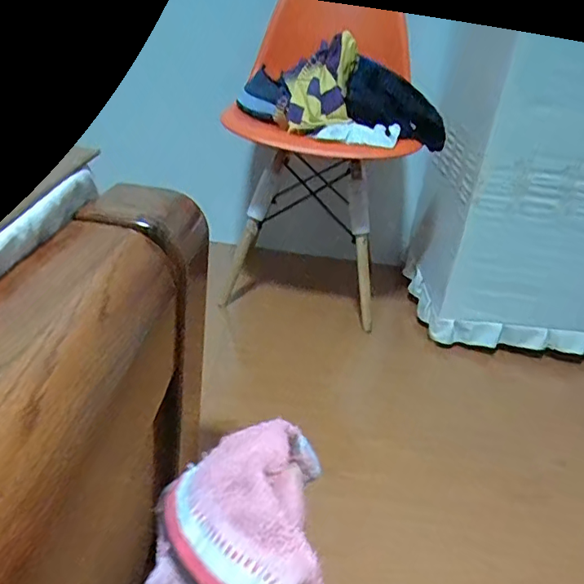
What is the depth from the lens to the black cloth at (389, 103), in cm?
126.9
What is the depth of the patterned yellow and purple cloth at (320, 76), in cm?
123.7
